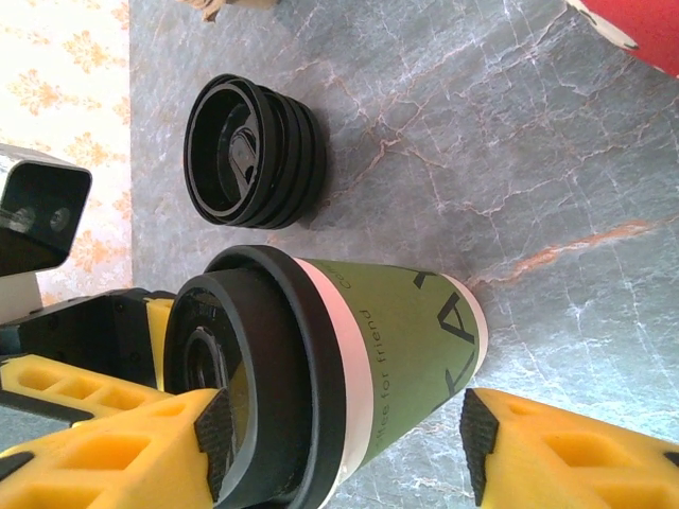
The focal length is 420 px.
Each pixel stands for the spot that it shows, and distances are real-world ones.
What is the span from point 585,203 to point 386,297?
0.092 meters

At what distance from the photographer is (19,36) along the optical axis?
535 mm

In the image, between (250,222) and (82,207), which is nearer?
(82,207)

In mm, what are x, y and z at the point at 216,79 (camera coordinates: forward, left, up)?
(250, 77, 104)

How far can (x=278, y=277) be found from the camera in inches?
4.59

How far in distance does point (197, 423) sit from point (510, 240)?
15.5 cm

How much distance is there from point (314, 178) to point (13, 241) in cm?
15.5

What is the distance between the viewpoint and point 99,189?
60.2cm

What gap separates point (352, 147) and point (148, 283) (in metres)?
0.375

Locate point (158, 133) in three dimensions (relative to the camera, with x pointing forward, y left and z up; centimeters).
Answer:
(48.1, 21.6, 13.8)

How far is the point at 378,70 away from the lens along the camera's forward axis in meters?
0.240

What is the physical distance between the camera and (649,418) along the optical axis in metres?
0.151

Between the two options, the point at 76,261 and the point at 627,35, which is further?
the point at 76,261

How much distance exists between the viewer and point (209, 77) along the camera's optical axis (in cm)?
38.9

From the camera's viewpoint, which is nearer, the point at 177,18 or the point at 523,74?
the point at 523,74

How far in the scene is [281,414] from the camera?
4.06 inches

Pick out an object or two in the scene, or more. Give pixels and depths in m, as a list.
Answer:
- table (477, 127): 0.197 m

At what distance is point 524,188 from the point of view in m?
0.181
